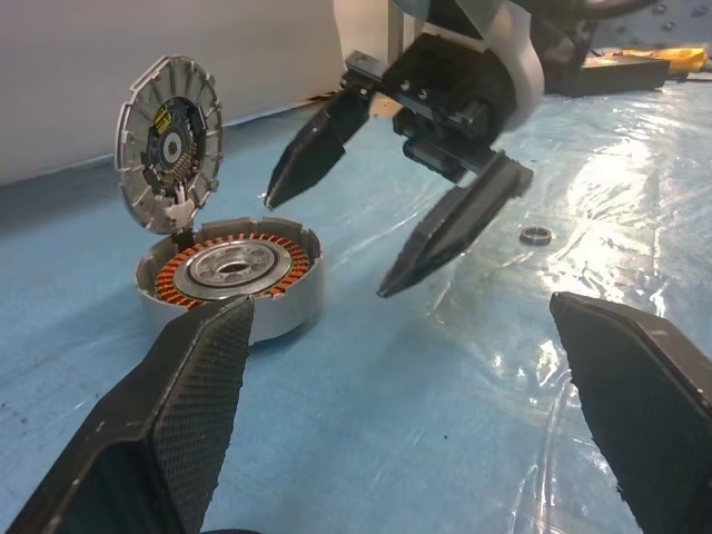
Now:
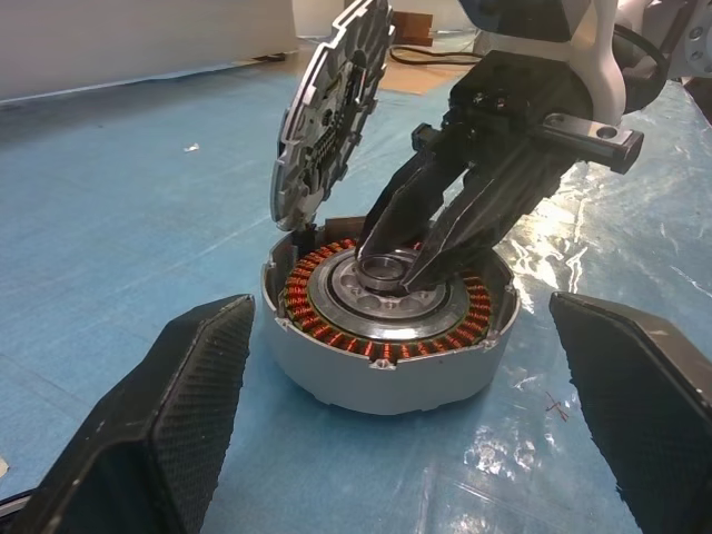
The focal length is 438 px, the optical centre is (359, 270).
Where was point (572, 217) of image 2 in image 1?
[648, 248]
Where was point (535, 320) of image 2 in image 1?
hidden
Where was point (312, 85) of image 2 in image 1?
moved
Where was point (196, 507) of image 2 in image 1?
on the gripper
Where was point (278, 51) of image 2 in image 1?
[329, 90]
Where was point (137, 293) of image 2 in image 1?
hidden
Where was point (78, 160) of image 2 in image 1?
hidden
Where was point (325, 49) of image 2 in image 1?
moved
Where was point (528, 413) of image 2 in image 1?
hidden
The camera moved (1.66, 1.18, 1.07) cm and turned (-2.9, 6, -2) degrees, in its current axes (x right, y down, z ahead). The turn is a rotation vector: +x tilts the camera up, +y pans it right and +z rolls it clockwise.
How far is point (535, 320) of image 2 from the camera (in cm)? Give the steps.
Same point in image 1: hidden, so can't triangulate
Estimated depth: about 18.6 cm
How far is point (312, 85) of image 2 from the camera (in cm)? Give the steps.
Same point in image 1: it moved, so can't triangulate
Estimated depth: about 12.3 cm
